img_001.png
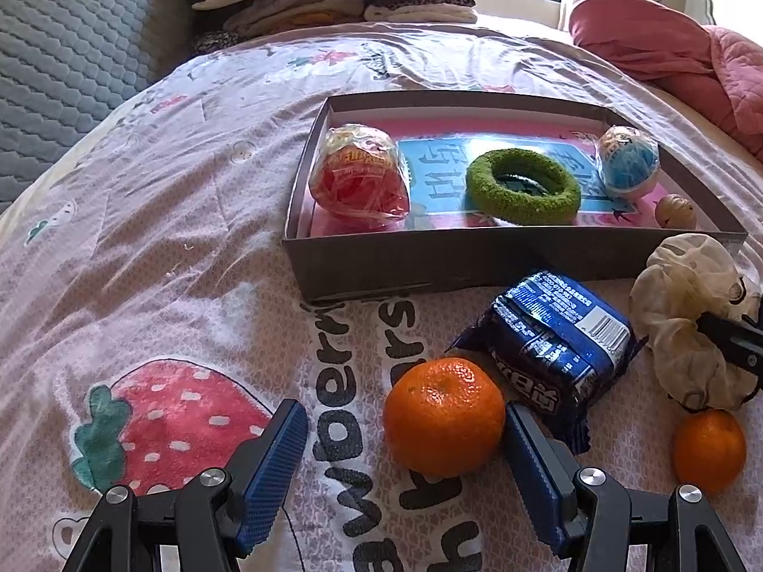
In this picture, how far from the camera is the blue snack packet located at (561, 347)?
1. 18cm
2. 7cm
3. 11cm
3. 11cm
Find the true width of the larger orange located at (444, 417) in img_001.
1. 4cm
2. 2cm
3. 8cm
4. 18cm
1. 4cm
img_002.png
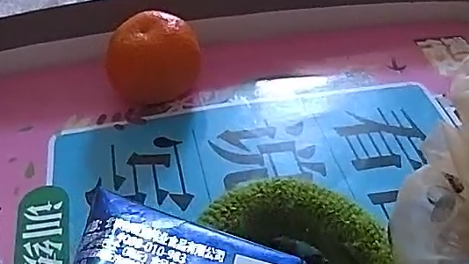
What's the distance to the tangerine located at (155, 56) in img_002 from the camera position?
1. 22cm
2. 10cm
1. 22cm
